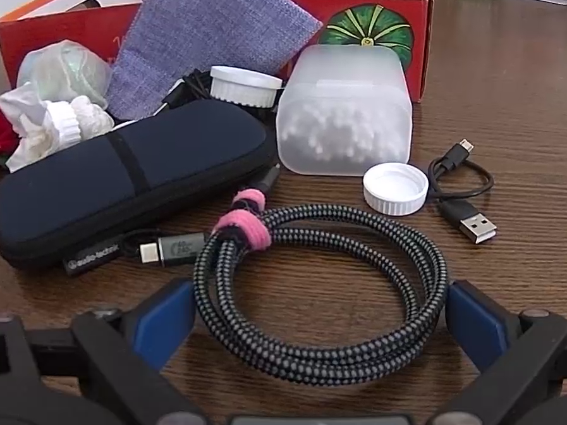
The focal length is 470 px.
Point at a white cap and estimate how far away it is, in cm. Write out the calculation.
Location: (392, 188)
Endpoints: (363, 189), (428, 189)
Span in the image = 428 - 363 = 65 px
Actual span: about 3.0 cm
Distance = focal length * actual span / span in the image = 470 * 3.0 / 65 = 21.7 cm
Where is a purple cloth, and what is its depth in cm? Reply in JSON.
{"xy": [206, 11], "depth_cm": 26.4}
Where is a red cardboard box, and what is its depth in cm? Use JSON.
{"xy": [364, 14], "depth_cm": 26.8}
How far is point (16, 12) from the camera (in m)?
0.311
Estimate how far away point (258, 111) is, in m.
0.268
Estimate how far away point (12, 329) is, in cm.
7.5
